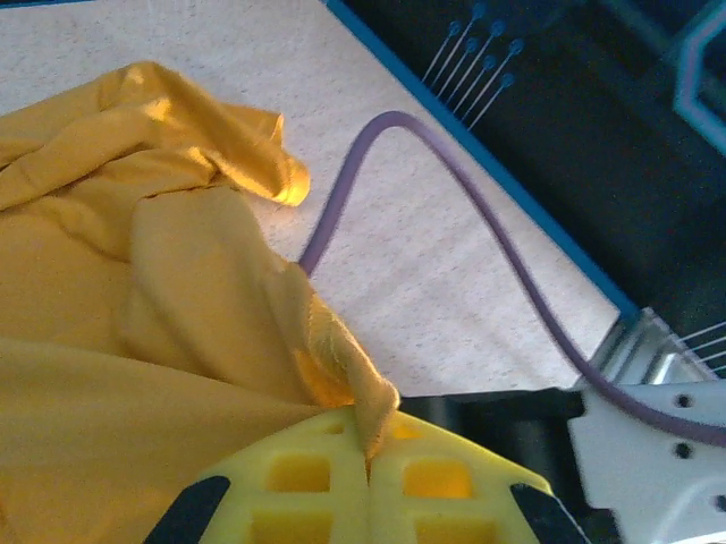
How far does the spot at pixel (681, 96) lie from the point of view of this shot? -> 0.488 m
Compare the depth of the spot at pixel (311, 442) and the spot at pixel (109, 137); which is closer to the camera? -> the spot at pixel (311, 442)
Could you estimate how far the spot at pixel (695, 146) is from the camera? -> 0.499 m
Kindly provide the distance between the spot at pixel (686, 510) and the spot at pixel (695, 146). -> 0.493 m
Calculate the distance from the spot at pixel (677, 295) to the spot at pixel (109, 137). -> 0.684 m
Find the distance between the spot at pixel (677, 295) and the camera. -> 0.589 m
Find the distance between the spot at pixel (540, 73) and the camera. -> 0.578 m
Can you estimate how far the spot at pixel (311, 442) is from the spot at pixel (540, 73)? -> 0.630 m
